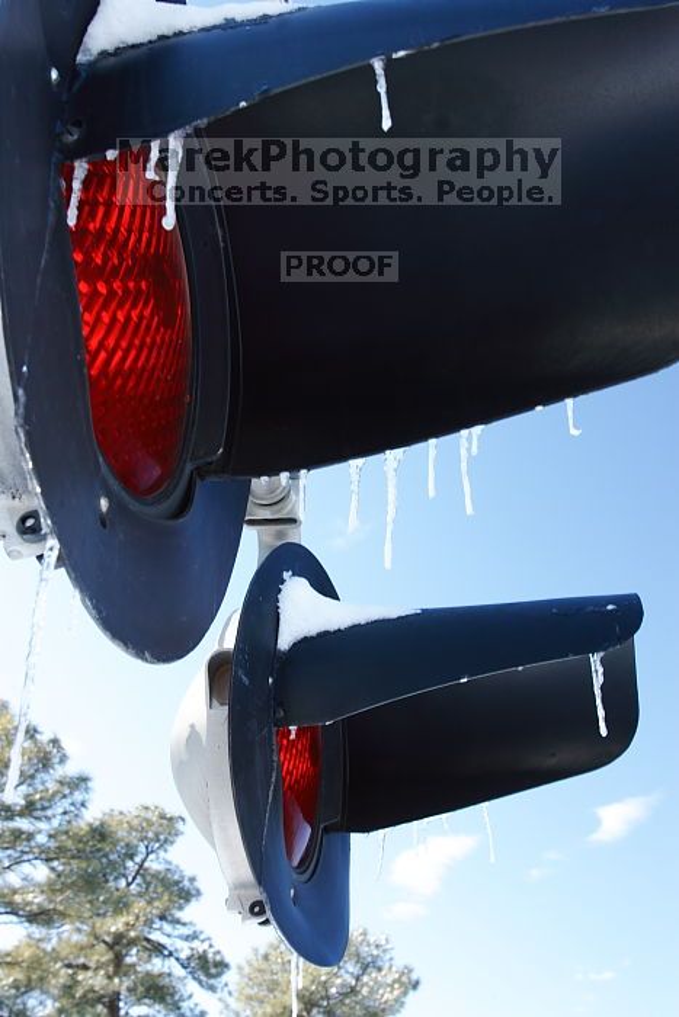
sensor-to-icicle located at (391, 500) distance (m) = 1.35
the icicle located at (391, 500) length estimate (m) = 0.08
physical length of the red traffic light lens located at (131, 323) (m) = 0.20
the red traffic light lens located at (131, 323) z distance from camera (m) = 1.09
